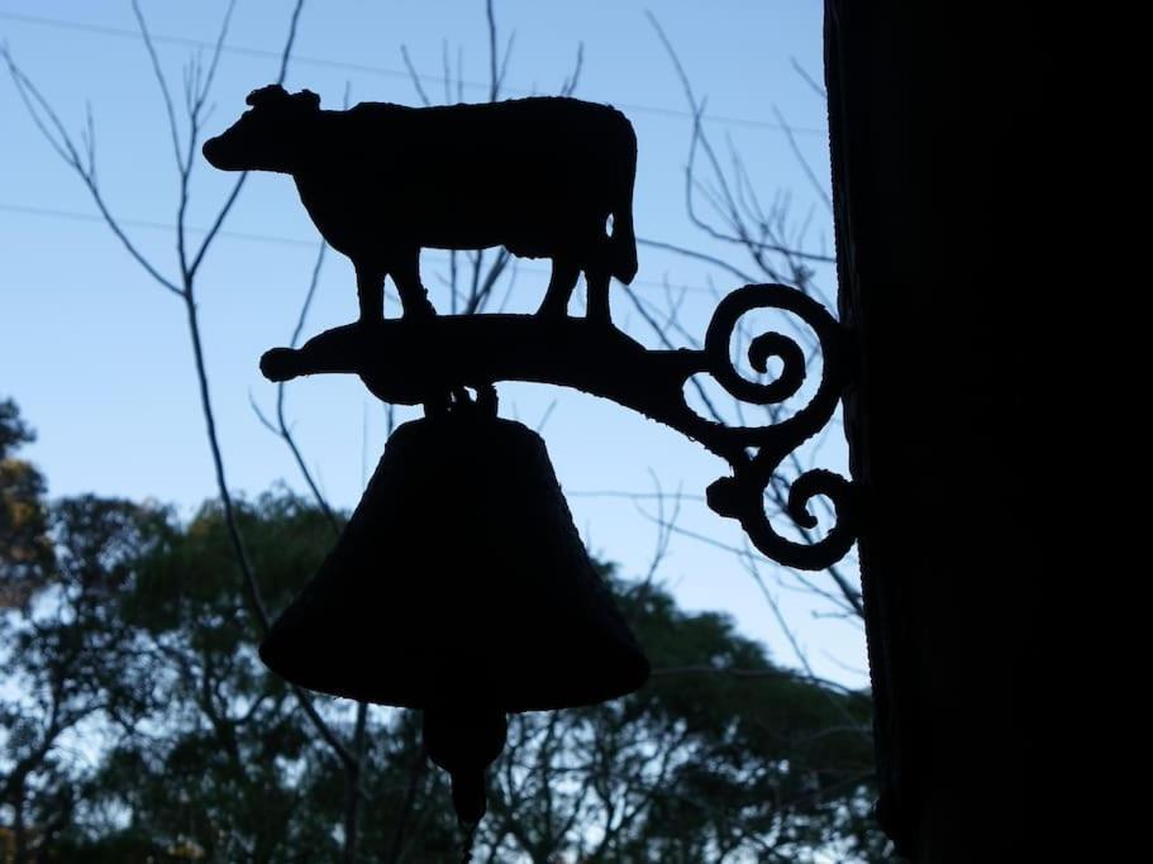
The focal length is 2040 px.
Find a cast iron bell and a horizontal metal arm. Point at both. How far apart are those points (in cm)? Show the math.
Cast iron bell: at (458, 598), depth ≈ 58.1 cm
Horizontal metal arm: at (620, 381), depth ≈ 59.4 cm
Difference in the image plane ≈ 7.8 cm
Depth difference = 59.4 - 58.1 = 1.3 cm
Distance = √(difference in the image plane² + depth difference²) = √(7.8² + 1.3²) = 7.9 cm
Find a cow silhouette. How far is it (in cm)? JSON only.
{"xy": [451, 184], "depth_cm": 61.8}
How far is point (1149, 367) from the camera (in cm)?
48.6
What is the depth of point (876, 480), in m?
0.56
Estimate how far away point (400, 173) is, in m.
0.62
